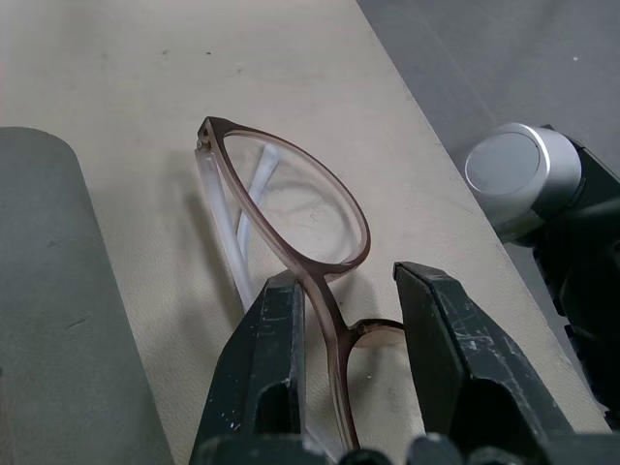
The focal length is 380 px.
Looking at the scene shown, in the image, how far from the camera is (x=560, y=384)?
11.3 centimetres

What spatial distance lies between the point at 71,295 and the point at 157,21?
0.12 metres

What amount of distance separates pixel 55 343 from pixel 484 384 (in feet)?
0.27

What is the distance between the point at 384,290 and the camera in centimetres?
11.8

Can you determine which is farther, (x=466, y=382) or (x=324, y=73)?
(x=324, y=73)

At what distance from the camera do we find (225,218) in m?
0.12

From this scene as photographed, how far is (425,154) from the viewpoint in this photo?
14.4cm

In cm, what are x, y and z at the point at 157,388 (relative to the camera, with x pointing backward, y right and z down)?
(-9.5, -3.8, 3.8)

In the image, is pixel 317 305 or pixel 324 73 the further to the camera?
pixel 324 73

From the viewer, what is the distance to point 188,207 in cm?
11.9

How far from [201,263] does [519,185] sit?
23.8cm

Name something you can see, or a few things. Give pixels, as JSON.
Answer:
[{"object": "thin brown-framed round-lensed glasses", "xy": [292, 228]}]

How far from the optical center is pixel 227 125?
0.412 ft

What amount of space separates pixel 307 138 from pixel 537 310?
96mm

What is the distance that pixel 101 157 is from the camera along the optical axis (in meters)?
0.12

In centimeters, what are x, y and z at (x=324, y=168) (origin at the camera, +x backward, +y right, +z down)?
(-13.2, 0.5, -2.3)

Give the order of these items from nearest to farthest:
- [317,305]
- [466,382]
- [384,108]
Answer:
1. [466,382]
2. [317,305]
3. [384,108]

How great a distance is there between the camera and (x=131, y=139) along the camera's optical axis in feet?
0.42
